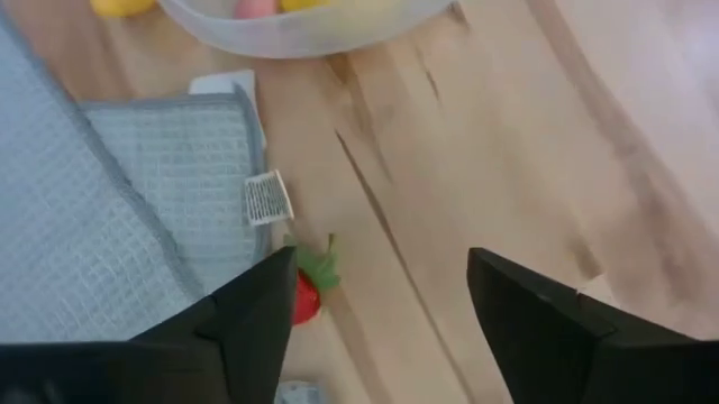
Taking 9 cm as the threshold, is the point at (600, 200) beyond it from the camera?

yes

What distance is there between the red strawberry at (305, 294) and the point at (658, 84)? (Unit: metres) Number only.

0.201

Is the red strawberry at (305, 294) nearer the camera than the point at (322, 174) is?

yes

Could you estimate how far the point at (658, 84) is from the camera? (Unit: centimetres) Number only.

18.1

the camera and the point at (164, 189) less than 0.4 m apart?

yes

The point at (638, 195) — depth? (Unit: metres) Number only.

0.178

